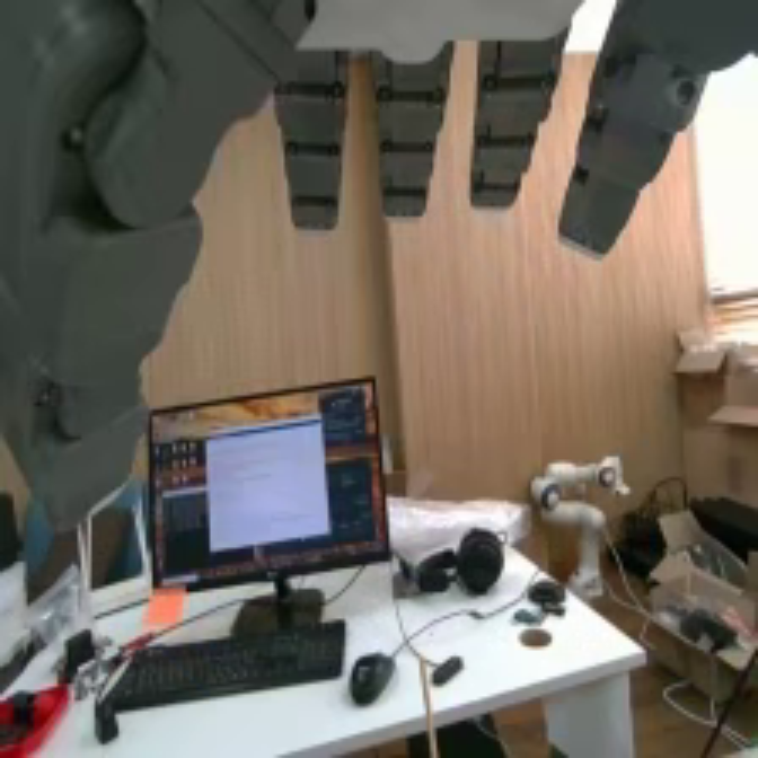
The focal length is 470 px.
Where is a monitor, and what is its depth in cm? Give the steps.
Pixel: (279, 485)
Edge pixels: (151, 499), (380, 473)
Apparent size = √((380 − 151)² + (499 − 473)²) = 230 px
Physical size ≈ 52.0 cm
Distance from the camera = focal length × physical size ÷ apparent size = 470 × 52.0 ÷ 230 = 106.3 cm
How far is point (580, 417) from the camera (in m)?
2.823
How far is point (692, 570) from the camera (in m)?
2.080
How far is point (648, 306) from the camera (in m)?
2.933
